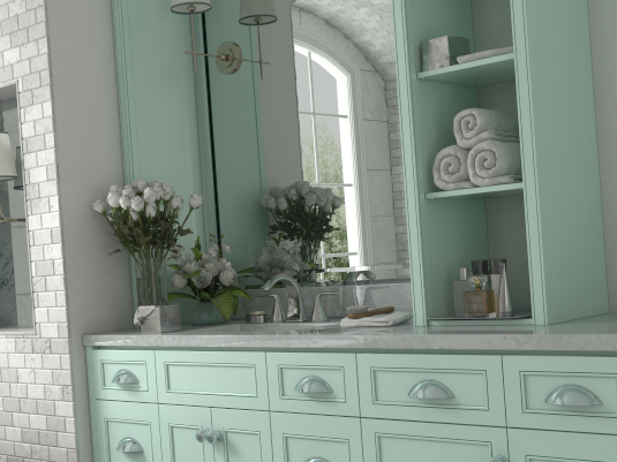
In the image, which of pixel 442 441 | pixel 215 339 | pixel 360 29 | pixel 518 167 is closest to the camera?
pixel 442 441

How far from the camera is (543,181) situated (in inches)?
128

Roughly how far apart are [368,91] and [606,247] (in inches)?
46.2

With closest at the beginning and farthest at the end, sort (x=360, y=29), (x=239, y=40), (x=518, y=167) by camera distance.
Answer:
(x=518, y=167)
(x=360, y=29)
(x=239, y=40)

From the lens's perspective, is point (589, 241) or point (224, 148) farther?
point (224, 148)

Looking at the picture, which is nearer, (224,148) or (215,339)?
(215,339)

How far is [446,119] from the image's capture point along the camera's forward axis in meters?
3.68

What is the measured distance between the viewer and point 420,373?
125 inches

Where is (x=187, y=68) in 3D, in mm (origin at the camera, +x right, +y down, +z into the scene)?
(-568, -760, 4786)

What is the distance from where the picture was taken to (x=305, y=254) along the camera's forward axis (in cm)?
442

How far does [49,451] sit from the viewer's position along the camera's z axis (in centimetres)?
435

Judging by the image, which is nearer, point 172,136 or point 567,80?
point 567,80

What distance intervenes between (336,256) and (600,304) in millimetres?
1194

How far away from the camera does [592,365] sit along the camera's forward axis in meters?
2.82

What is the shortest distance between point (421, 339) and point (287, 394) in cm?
62

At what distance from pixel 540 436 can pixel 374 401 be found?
1.92 feet

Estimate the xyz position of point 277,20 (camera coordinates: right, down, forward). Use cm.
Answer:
(-14, -92, 449)

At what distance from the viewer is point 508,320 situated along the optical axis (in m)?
3.31

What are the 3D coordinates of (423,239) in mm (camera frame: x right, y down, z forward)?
(392, 28, 3517)

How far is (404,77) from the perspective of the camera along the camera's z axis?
3.53 meters

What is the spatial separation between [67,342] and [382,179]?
4.84 ft

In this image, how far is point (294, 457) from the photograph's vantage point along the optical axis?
3.53 metres

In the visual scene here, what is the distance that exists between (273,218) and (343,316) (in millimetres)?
570
